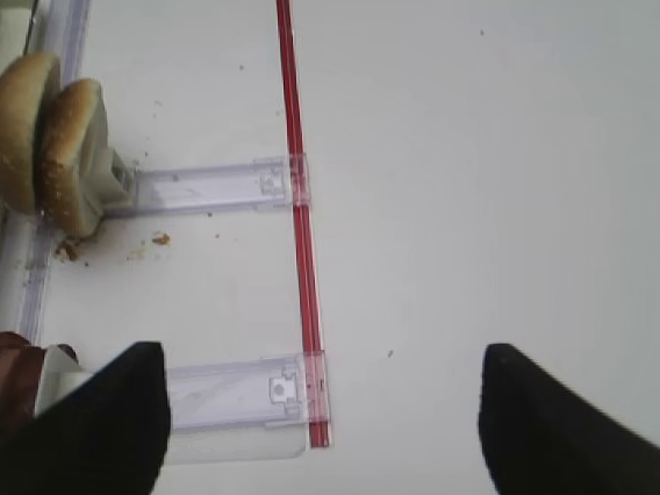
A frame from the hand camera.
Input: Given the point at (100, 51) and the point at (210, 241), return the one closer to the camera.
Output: the point at (210, 241)
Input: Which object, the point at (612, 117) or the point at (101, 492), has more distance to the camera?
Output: the point at (612, 117)
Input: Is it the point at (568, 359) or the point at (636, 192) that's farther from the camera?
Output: the point at (636, 192)
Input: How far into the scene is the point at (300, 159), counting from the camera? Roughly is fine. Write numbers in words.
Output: thirty-nine centimetres
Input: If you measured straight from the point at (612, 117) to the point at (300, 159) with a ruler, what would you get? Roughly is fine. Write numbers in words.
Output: twenty-two centimetres
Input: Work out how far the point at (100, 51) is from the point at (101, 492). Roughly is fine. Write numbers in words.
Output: forty-two centimetres
